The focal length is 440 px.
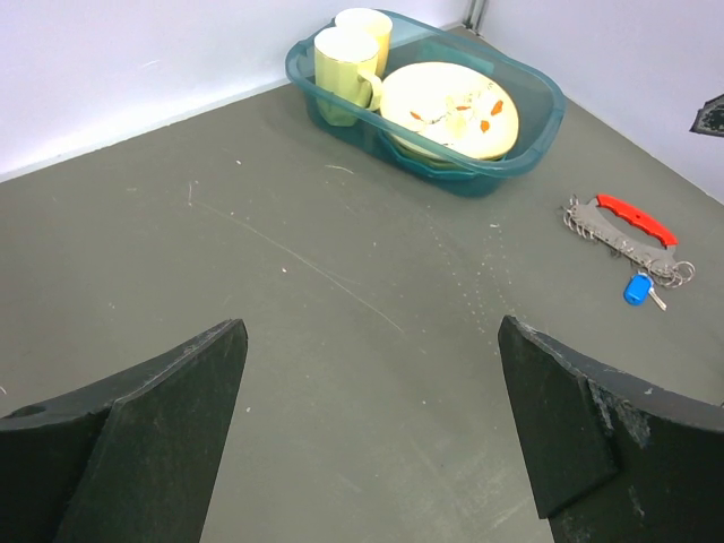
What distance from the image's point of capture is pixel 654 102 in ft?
2.27

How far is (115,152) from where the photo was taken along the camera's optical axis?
0.58m

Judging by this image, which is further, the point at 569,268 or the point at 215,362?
the point at 569,268

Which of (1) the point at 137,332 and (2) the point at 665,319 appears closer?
(1) the point at 137,332

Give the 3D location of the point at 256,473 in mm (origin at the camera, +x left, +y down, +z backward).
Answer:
(98, 177, -386)

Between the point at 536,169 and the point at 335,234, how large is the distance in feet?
1.05

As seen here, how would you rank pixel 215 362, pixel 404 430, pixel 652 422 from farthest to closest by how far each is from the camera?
pixel 404 430 > pixel 215 362 > pixel 652 422

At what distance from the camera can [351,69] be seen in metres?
0.56

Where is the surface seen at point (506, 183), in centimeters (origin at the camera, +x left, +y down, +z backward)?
(-19.4, -12.4, -61.8)

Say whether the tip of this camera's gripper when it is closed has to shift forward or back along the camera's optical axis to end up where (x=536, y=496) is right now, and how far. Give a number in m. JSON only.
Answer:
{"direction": "back", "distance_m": 0.034}

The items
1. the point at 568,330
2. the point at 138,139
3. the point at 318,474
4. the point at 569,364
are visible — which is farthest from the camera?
the point at 138,139

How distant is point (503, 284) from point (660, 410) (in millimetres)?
463

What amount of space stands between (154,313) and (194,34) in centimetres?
38.3

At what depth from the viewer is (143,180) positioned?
56.1cm

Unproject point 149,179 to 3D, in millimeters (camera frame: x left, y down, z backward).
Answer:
(280, -119, -563)

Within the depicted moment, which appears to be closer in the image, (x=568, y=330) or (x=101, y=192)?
(x=568, y=330)

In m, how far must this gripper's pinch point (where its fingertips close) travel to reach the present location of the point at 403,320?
0.34

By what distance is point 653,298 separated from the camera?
1.747ft

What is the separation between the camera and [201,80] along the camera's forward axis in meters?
0.64

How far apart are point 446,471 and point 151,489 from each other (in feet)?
1.19

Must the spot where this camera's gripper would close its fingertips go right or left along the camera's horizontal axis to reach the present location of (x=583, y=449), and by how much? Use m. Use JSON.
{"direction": "right", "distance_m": 0.043}

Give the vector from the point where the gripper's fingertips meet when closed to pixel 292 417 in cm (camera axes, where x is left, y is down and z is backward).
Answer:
(7.2, 11.8, -26.7)

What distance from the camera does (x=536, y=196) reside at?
0.61 meters

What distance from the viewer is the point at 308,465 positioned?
1.291 ft

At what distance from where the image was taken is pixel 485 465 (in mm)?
408

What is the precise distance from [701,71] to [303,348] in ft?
2.23
